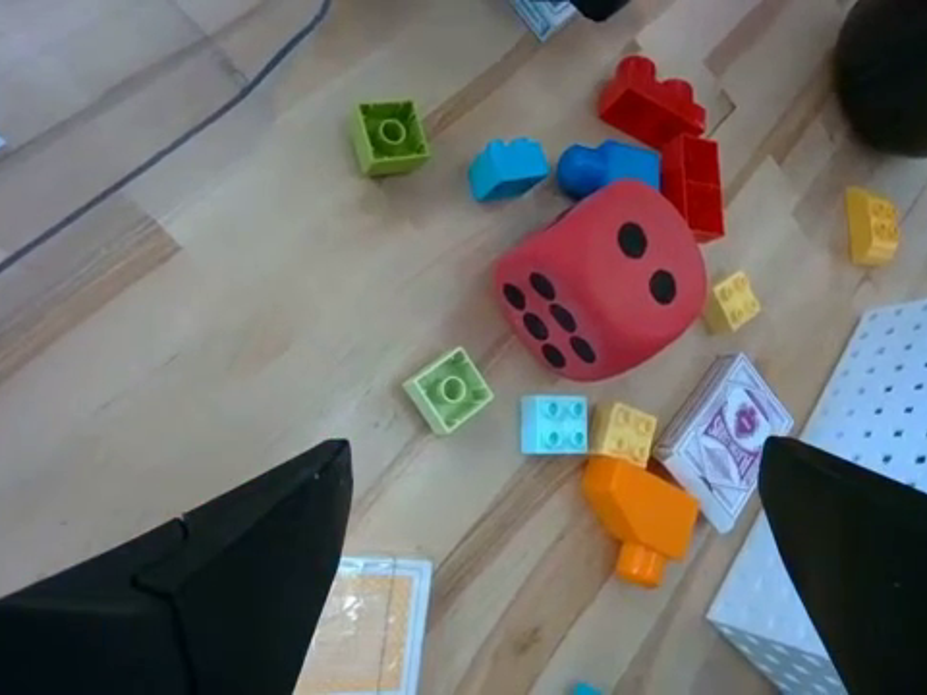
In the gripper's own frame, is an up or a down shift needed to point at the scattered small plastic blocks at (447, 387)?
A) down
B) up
A)

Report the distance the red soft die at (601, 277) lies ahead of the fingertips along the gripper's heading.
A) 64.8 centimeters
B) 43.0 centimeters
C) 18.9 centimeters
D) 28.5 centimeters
C)

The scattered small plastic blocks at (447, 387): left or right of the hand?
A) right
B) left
B)

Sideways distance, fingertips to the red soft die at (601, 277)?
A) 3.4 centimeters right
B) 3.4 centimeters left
A)

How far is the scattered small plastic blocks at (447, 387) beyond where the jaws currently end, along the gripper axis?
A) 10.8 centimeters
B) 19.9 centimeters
B)

